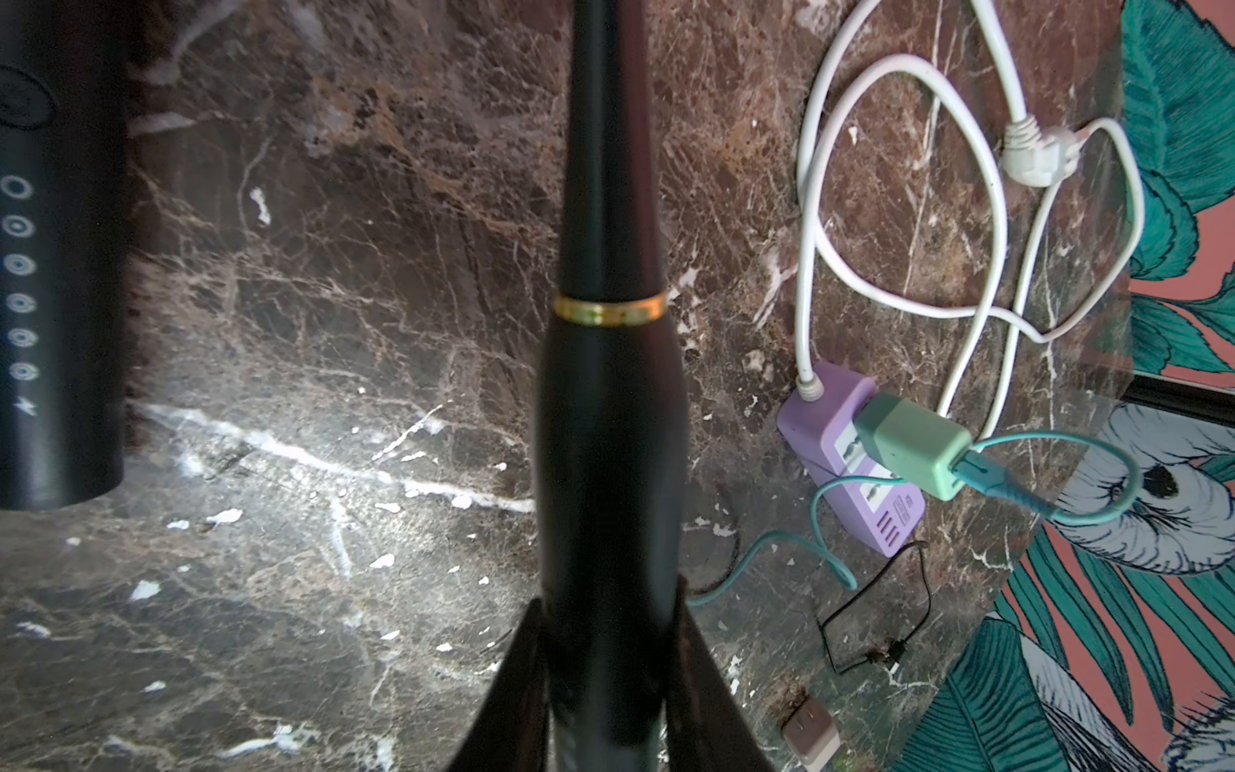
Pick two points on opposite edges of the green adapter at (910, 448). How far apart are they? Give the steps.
Actual size: about 3.7 cm
Edges: (897, 474), (930, 411)
Size in pixels = sqrt((930 - 897)^2 + (474 - 411)^2) = 71 px
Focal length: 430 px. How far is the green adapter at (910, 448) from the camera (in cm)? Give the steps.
Depth = focal length * actual size / size in pixels = 430 * 3.7 / 71 = 22.4 cm
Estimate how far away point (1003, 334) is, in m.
0.372
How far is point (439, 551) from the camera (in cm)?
18.3
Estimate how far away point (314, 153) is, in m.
0.130
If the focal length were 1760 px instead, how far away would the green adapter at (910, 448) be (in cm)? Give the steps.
Depth = focal length * actual size / size in pixels = 1760 * 3.7 / 71 = 91.7 cm
